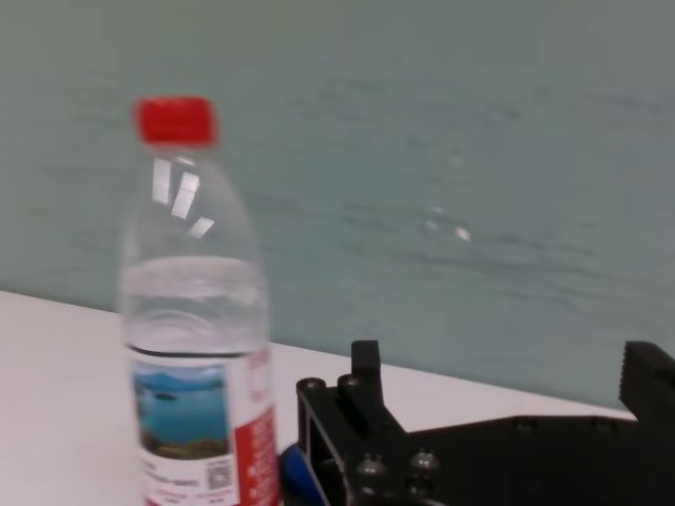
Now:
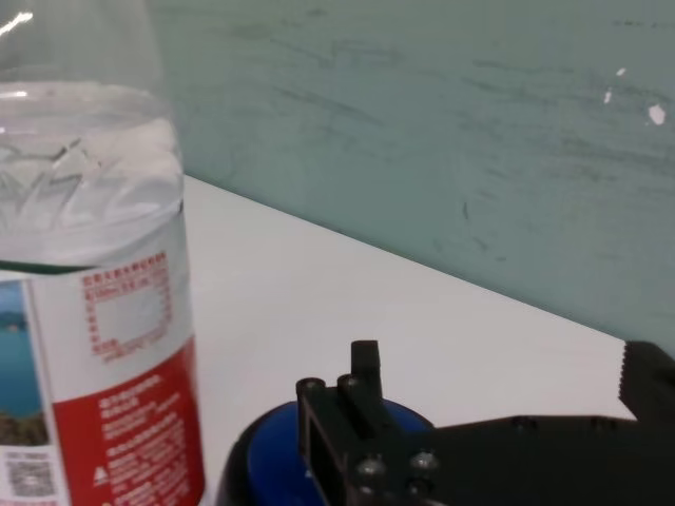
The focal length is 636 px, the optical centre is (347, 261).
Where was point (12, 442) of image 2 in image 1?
[211, 455]
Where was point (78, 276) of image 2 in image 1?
[247, 358]
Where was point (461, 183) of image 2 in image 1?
[344, 293]
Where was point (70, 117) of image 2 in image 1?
[239, 281]
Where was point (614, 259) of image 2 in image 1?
[455, 329]
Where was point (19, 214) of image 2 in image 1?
[222, 330]
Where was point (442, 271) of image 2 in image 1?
[338, 359]
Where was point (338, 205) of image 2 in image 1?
hidden
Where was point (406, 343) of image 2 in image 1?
hidden
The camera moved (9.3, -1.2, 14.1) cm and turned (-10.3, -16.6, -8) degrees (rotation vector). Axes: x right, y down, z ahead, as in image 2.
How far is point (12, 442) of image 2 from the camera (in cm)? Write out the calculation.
In image 1: (211, 455)
Lens distortion: small
Corrected for the turn = (211, 455) rotated by (10.3, 16.6, 8) degrees = (382, 325)
Parallax in x = 382 - 12 = 370 px
Pixels from centre = 382 - 347 = 35 px
Depth = (focal length × move right - pixels from centre × move ahead) / parallax = (636 × 9.3 - 35 × 14.1) / 370 = (5914.8 - 493.5) / 370 = 5421.3 / 370 = 14.7 cm
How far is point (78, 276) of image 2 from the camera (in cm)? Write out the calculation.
In image 1: (247, 358)
Lens distortion: small
Corrected for the turn = (247, 358) rotated by (10.3, 16.6, 8) degrees = (428, 241)
Parallax in x = 428 - 78 = 350 px
Pixels from centre = 428 - 347 = 81 px
Depth = (focal length × move right - pixels from centre × move ahead) / parallax = (636 × 9.3 - 81 × 14.1) / 350 = (5914.8 - 1142.1) / 350 = 4772.7 / 350 = 13.6 cm
